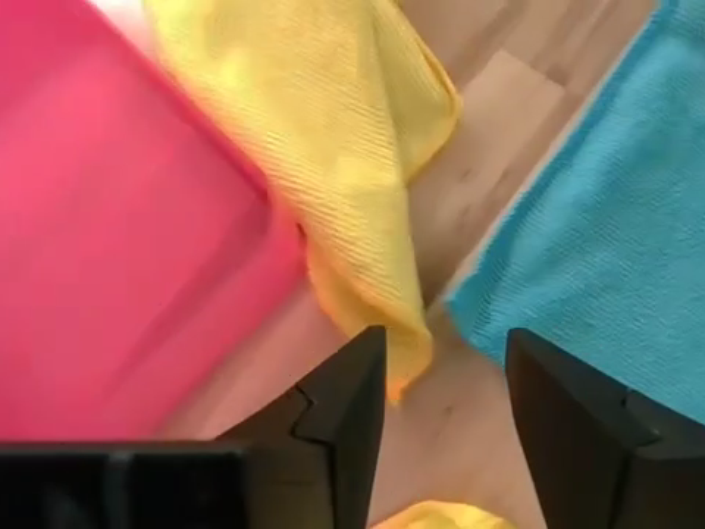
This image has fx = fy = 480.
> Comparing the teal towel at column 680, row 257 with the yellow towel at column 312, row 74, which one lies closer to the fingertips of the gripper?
the yellow towel
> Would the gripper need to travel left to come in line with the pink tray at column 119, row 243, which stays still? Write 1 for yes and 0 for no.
1
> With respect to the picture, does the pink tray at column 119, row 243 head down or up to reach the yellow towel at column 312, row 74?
up
